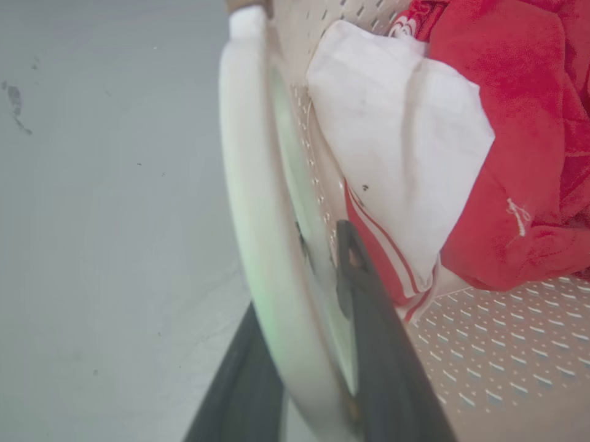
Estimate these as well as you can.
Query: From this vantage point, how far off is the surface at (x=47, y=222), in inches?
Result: 9.9 inches
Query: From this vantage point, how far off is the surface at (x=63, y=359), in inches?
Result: 9.8 inches
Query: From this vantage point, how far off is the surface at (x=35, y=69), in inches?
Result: 9.6 inches
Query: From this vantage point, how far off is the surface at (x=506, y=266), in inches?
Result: 7.4 inches
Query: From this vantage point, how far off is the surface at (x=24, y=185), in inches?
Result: 9.9 inches
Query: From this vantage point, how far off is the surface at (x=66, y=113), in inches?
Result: 9.6 inches
